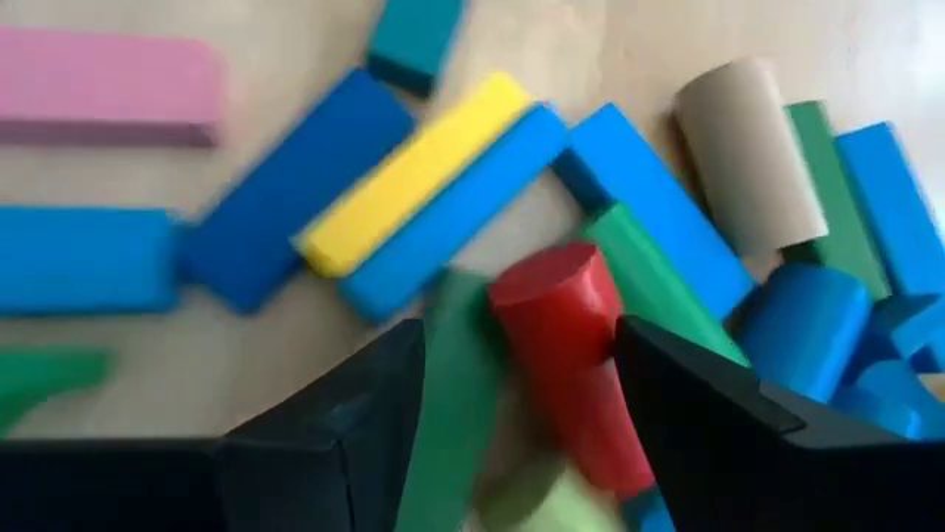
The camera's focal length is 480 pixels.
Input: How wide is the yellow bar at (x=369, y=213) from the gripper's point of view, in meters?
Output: Best guess: 0.016 m.
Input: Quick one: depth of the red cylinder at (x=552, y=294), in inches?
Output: About 4.2 in from the camera.
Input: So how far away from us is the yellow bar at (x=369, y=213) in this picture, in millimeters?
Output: It's 121 mm away.
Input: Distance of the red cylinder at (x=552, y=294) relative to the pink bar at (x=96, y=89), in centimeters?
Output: Just about 12.5 cm.
